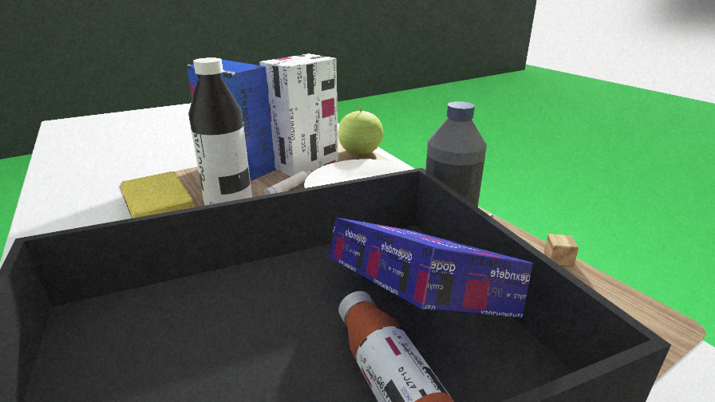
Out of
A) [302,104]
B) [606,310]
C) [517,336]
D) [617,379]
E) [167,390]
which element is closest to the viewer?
[617,379]

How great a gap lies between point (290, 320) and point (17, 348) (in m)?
0.20

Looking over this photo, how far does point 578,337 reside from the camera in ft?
1.07

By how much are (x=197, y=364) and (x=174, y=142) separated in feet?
1.85

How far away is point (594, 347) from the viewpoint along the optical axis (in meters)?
0.32

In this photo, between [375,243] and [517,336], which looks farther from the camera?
[517,336]

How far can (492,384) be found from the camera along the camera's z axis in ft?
1.08

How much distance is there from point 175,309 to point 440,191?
0.29 m

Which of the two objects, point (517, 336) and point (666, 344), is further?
point (517, 336)

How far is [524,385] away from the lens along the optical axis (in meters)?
0.33

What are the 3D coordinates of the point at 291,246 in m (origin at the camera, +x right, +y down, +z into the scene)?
(-0.072, 0.049, 0.481)

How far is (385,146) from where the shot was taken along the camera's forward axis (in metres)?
2.95

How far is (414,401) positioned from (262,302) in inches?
7.48

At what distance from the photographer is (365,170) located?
67.4 centimetres

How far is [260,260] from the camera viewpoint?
472 mm

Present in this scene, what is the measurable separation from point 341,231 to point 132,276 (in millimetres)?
207

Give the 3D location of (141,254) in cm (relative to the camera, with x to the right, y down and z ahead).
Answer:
(-20.5, 5.1, 41.8)

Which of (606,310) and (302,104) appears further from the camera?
(302,104)

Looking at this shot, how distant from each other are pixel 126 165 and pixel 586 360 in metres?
0.69

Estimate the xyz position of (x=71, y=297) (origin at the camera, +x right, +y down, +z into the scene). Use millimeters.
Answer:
(-267, 90, 409)

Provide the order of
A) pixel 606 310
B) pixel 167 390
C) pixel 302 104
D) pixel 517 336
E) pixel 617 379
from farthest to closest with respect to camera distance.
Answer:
pixel 302 104 → pixel 517 336 → pixel 167 390 → pixel 606 310 → pixel 617 379

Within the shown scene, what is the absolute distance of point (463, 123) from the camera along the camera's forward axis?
488 mm

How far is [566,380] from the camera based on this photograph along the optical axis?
24.6 cm
